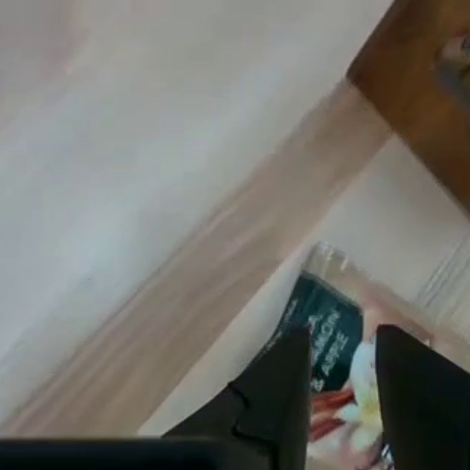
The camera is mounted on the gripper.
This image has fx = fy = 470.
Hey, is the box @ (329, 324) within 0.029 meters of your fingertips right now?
No.
